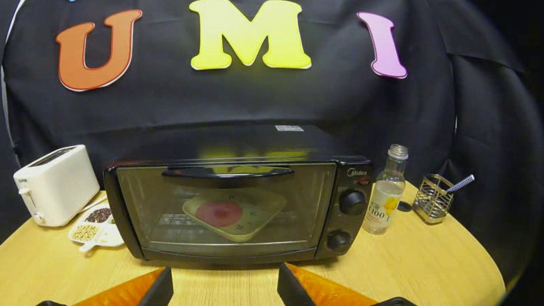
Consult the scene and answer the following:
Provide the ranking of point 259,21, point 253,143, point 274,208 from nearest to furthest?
point 274,208 → point 253,143 → point 259,21

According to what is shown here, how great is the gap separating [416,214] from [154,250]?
1.731ft

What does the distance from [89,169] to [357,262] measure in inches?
25.09

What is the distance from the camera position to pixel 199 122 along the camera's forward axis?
21.84 inches

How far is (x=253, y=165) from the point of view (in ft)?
0.707

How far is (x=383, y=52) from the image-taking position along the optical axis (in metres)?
0.623

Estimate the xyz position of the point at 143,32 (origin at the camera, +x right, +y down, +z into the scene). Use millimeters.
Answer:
(-331, -405, 464)

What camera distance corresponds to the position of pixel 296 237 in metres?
0.262

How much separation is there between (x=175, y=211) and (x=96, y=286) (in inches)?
7.62

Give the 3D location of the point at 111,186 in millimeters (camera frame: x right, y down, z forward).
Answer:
(-182, 40, 204)

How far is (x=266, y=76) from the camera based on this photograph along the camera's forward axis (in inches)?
22.54

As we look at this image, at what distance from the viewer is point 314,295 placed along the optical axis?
0.097 metres

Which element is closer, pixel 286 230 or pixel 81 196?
pixel 286 230

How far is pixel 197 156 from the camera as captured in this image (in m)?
0.234

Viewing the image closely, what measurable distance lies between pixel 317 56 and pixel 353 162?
1.632ft

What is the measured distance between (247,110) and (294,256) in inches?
17.00

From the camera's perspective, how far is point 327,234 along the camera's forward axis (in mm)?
258

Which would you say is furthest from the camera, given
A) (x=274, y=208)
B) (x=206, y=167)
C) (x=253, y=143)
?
(x=253, y=143)

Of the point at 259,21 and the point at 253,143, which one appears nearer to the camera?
the point at 253,143

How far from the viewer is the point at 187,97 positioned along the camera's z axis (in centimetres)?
53.4

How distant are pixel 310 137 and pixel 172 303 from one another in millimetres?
327

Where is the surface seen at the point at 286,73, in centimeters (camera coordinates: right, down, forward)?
(4.9, -25.2, 58.3)

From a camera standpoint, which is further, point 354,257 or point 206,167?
point 354,257
